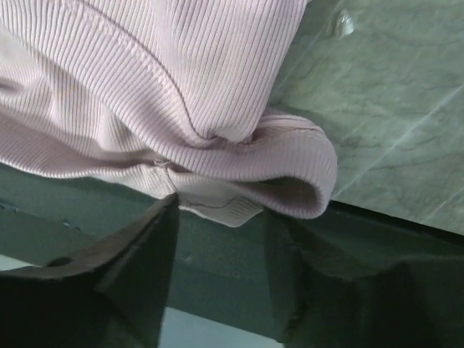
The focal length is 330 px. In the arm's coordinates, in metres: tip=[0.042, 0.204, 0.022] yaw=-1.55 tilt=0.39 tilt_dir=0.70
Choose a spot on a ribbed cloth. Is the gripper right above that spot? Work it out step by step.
Ribbed cloth: pixel (129, 74)
Going straight down, the gripper lands at: (222, 198)
Gap right in the image: about -0.036 m
Gap up in the image: about 0.056 m
Image right, in the arm's axes = (cos(yaw), sin(yaw)) = (cos(-1.55), sin(-1.55)) = (0.021, -1.000)
Image up, in the arm's axes = (-sin(yaw), cos(yaw)) = (1.000, 0.021)
Move = gap right * image right + gap up * image up = -0.036 * (0.021, -1.000) + 0.056 * (1.000, 0.021) = (0.055, 0.037) m
Goal = tip + move = (0.042, 0.204) + (0.055, 0.037) = (0.097, 0.241) m
Length of the move = sqrt(0.055^2 + 0.037^2) = 0.066 m
Lined up (within 0.02 m)? 0.066 >= 0.02, so no
